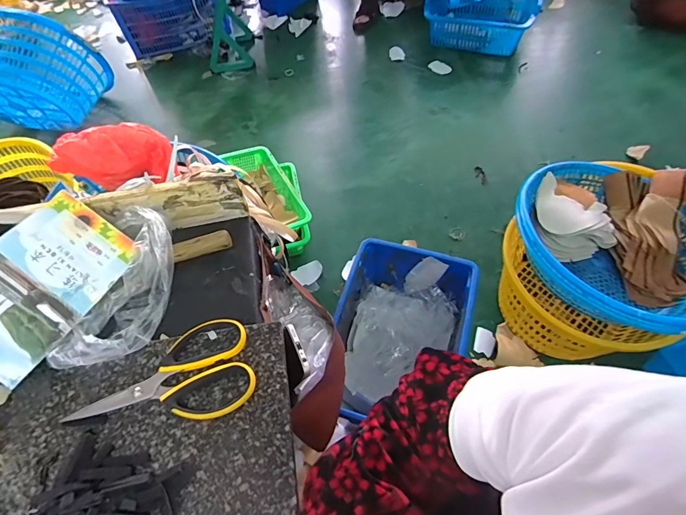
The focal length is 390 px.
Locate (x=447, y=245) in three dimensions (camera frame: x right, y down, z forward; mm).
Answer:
(365, -40, 1366)

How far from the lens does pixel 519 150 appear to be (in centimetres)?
148.7

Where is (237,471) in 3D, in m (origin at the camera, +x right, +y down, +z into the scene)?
(-0.110, 0.221, 0.400)

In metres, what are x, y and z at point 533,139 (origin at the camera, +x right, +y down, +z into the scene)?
(0.728, -0.453, 1.507)

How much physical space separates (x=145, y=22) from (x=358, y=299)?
1897 mm

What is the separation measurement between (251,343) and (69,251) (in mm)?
261

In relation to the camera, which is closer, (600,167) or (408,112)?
(600,167)

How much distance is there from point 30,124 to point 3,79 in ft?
0.67

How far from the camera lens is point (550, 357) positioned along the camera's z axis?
112.5 cm

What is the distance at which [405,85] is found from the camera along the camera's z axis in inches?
71.21

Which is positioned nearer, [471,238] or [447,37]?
[471,238]

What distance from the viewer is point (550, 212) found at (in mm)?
1045

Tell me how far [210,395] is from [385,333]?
54.0 cm

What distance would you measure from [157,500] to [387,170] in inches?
53.48

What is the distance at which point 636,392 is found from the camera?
191mm

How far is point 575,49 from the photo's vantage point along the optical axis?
6.701 ft

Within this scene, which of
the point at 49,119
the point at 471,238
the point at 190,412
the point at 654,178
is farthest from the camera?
the point at 49,119

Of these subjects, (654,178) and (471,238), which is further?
(471,238)

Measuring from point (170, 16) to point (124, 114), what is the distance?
544 millimetres

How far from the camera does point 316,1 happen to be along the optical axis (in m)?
2.16

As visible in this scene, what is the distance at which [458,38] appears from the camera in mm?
1793

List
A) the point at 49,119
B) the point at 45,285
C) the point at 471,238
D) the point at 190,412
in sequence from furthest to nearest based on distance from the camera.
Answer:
1. the point at 49,119
2. the point at 471,238
3. the point at 45,285
4. the point at 190,412

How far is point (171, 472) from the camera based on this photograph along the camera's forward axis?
1.300ft
